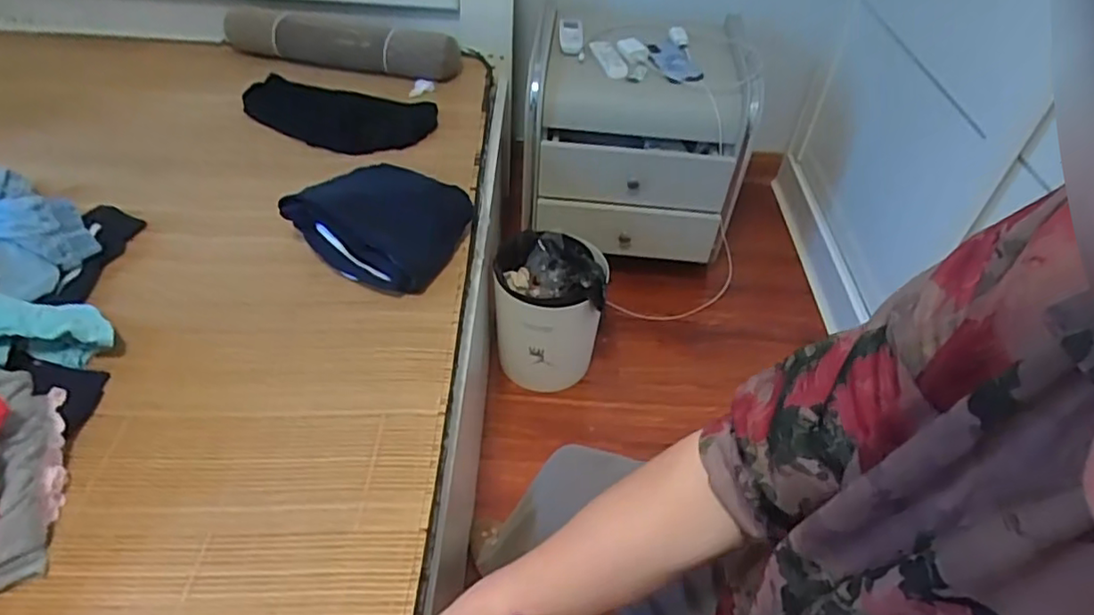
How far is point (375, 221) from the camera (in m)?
0.896
